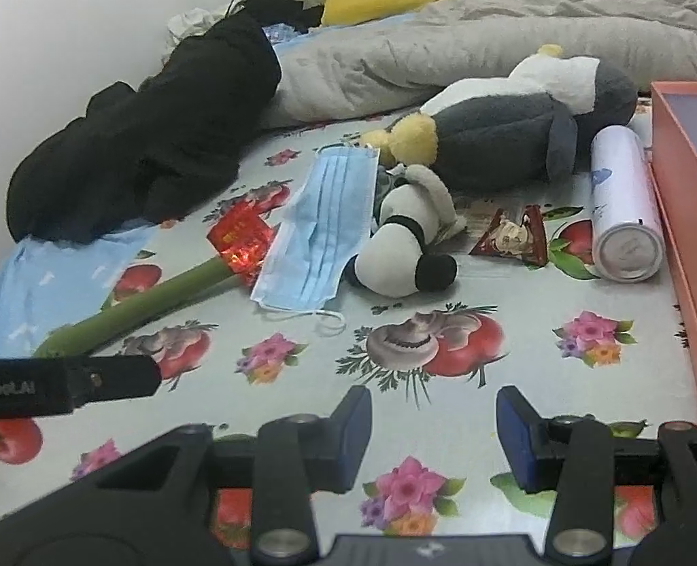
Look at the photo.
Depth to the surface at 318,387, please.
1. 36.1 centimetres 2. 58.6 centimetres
1.
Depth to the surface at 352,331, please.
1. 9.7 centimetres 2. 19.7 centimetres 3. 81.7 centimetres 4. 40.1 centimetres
4.
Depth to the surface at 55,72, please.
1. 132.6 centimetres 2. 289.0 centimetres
1.
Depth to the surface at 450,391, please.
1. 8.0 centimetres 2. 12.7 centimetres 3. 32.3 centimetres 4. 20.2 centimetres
3.
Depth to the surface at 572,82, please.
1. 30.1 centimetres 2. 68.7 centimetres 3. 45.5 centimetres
3.
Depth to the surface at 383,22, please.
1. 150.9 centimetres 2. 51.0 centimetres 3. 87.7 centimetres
1.
